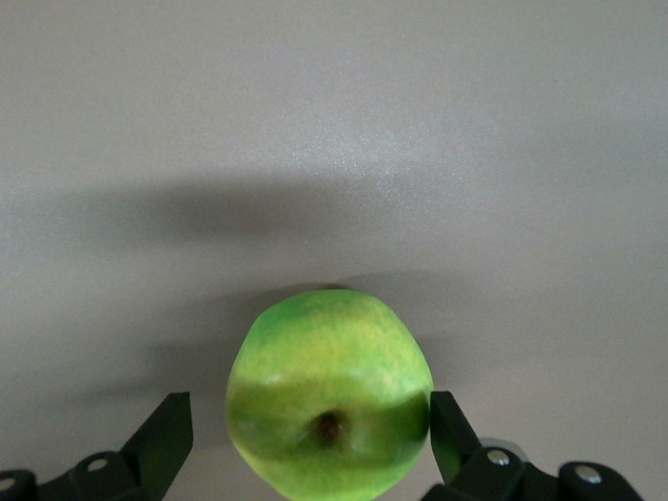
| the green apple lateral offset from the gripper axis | right by 0.8 cm |
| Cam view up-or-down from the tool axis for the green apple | up |
